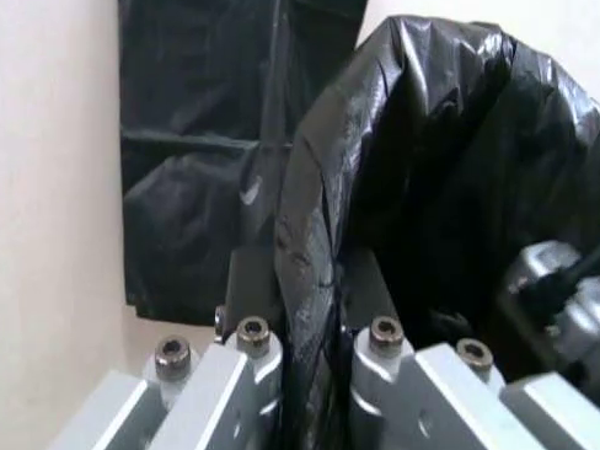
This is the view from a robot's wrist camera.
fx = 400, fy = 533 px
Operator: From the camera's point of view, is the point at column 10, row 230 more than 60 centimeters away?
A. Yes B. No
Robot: B
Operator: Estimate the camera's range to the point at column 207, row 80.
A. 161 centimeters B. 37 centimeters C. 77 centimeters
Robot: B
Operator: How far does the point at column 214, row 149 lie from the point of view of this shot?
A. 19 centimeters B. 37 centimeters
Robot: B
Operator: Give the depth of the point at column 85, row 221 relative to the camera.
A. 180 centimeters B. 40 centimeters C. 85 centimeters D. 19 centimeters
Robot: B
